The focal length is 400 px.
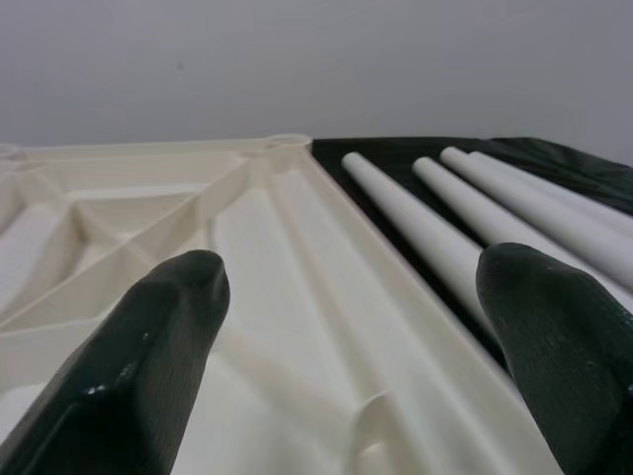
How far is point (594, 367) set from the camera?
2.42 inches

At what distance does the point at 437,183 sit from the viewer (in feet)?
1.38

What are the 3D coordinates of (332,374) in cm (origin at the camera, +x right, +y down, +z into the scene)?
(0.5, 6.1, 17.7)

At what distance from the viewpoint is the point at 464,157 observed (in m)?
0.48

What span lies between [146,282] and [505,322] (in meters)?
0.07

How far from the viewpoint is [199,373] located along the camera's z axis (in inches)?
3.27

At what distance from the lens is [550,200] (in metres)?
0.36

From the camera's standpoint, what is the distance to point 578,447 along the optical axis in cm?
6.6

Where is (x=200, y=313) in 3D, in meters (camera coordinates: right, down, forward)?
(-0.024, 0.016, 0.081)

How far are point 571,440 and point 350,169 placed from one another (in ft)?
1.30

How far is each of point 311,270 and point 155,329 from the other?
182mm

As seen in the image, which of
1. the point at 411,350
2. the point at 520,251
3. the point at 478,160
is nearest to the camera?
the point at 520,251

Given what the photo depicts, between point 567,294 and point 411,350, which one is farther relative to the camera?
point 411,350

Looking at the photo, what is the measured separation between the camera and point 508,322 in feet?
0.29

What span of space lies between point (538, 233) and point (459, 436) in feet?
0.73

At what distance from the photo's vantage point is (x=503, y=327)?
89 millimetres

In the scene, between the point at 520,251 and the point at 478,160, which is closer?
the point at 520,251

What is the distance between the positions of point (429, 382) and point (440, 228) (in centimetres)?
14.9

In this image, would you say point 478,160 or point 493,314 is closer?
point 493,314

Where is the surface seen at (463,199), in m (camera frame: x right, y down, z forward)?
(0.132, -0.033, 0.378)

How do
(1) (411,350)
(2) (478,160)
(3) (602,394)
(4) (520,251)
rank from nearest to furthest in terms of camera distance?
(3) (602,394) → (4) (520,251) → (1) (411,350) → (2) (478,160)

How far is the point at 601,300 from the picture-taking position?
2.70 inches

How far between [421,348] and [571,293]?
121 mm
